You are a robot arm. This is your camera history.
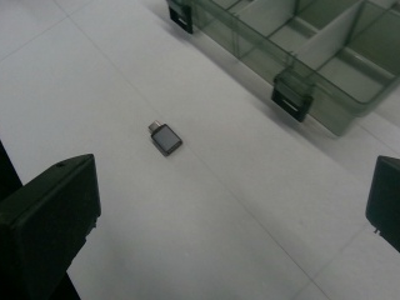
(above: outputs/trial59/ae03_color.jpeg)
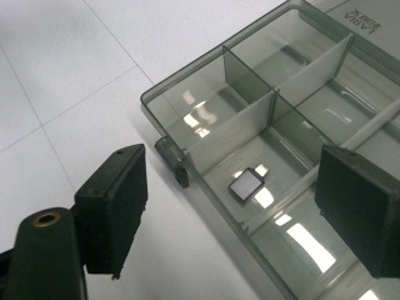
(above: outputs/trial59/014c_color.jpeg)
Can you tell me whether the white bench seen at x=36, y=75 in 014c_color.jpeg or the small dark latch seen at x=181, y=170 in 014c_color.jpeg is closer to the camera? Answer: The small dark latch.
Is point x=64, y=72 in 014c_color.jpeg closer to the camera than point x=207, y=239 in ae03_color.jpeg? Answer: No.
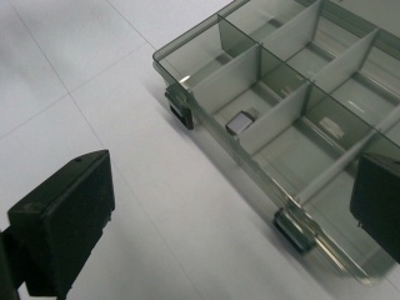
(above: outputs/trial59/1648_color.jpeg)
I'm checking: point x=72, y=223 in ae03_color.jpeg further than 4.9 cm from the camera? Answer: Yes.
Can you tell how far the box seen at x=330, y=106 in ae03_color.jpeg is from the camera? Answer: 15.3 cm.
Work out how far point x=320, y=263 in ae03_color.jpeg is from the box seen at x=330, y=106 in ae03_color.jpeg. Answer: 8.8 cm.
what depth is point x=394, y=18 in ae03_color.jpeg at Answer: 15.4 cm.
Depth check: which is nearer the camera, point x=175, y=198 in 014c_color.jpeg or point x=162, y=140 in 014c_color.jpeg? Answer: Point x=162, y=140 in 014c_color.jpeg.
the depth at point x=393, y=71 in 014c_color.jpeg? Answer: 15.4 cm.
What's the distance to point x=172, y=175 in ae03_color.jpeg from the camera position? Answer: 18.4 cm.
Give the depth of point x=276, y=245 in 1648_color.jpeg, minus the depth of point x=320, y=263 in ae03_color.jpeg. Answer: 2.4 cm.
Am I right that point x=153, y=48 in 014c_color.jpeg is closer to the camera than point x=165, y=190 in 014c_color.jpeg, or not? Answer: No.
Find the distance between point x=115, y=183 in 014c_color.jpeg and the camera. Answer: 7.1 cm.
